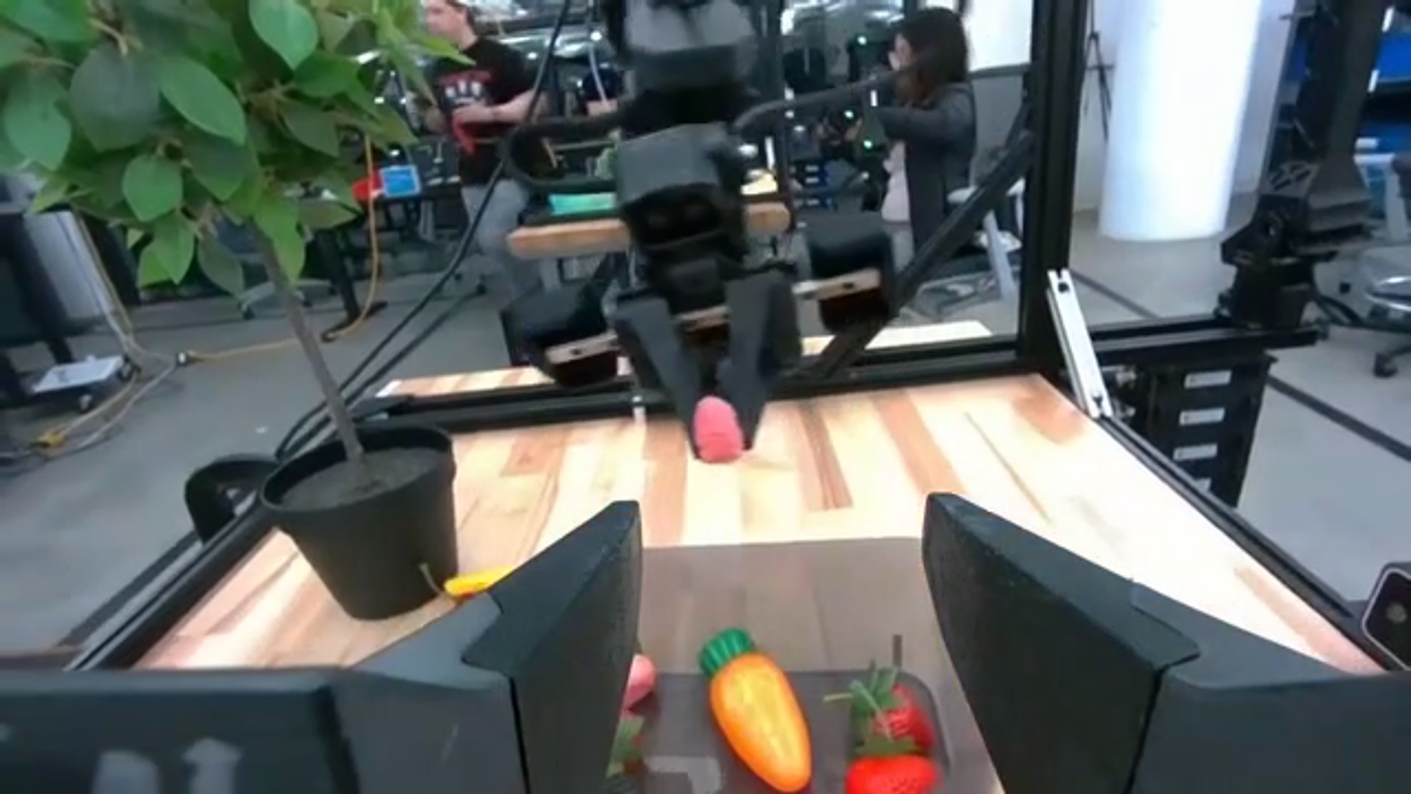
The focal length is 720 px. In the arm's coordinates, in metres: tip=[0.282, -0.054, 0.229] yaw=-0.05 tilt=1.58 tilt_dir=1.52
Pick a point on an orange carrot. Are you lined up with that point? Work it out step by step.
Orange carrot: at (755, 711)
Where the gripper would land if lowered straight down: below the image
Error right in the image ≈ -0.006 m
Error up in the image ≈ 0.174 m
Image right, in the arm's axes = (cos(yaw), sin(yaw)) = (cos(-0.05), sin(-0.05)) = (0.999, -0.050)
Image up, in the arm's axes = (-sin(yaw), cos(yaw)) = (0.050, 0.999)
Move = error right × image right + error up × image up = -0.006 × (0.999, -0.050) + 0.174 × (0.050, 0.999) = (0.003, 0.174) m
Target = tip + move = (0.282, -0.054) + (0.003, 0.174) = (0.285, 0.120) m
Distance to move = √(0.003² + 0.174²) = 0.174 m
Lined up (within 0.02 m)? 0.174 ≥ 0.02, so no
